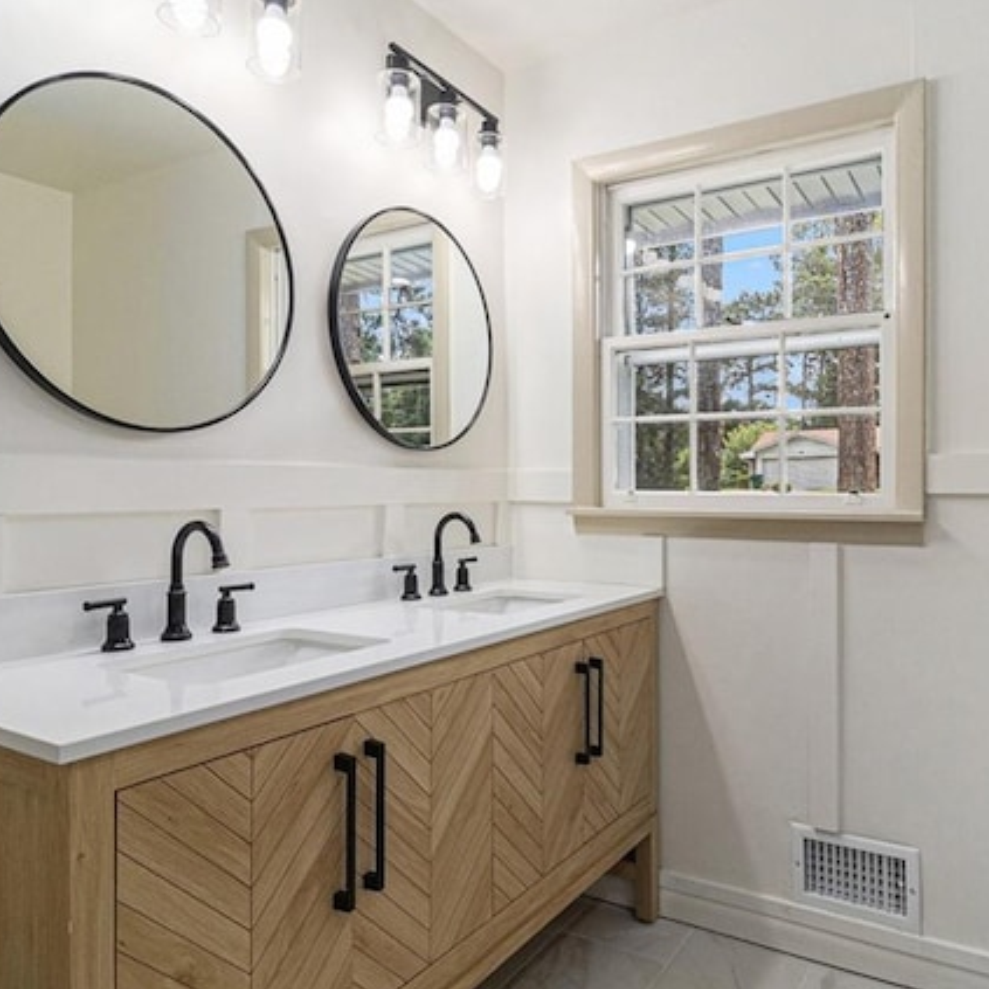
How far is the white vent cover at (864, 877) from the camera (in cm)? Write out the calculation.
Edges: (794, 864), (920, 891)
True span ≈ 33.2 cm
Apparent span = √((920 − 794)² + (891 − 864)²) = 129 px
Focal length ≈ 790 px
Depth = focal length × true span / apparent span = 790 × 33.2 / 129 = 203.3 cm
